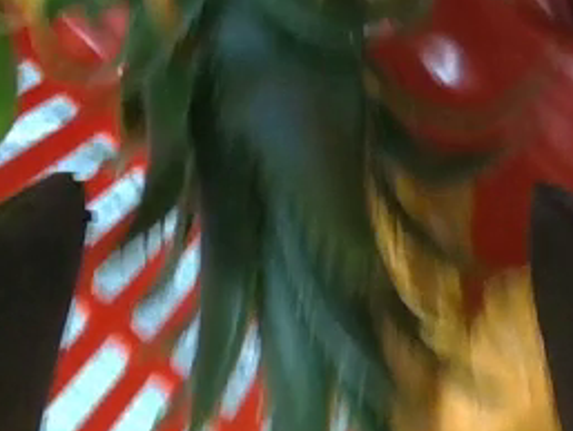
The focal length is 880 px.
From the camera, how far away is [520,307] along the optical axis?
179mm

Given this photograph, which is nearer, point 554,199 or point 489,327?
point 554,199

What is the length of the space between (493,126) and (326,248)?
9.8 cm

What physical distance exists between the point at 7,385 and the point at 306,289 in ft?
0.156

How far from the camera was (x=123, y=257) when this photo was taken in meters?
0.231

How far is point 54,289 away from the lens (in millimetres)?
139

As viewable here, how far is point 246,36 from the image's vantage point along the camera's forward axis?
129mm

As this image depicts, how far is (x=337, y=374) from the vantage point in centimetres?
15.2

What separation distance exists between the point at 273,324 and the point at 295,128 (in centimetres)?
3.6

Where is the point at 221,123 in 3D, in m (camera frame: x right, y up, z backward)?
(-0.010, 0.015, -0.138)

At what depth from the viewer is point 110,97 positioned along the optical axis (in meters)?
0.251

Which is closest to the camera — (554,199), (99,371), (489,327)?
(554,199)

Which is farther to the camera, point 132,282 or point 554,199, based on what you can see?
point 132,282

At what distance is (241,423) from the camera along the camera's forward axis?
22.6cm

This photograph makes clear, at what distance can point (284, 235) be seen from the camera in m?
0.142

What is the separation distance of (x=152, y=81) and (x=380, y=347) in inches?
2.34

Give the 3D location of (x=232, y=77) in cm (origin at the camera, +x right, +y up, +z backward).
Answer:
(-0.8, 2.1, -13.4)

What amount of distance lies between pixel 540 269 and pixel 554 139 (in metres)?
0.090

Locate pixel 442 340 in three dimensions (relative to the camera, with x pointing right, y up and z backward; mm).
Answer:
(33, -26, -189)

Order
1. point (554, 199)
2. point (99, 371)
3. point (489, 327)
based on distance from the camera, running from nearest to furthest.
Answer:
1. point (554, 199)
2. point (489, 327)
3. point (99, 371)

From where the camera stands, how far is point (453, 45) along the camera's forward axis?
218mm
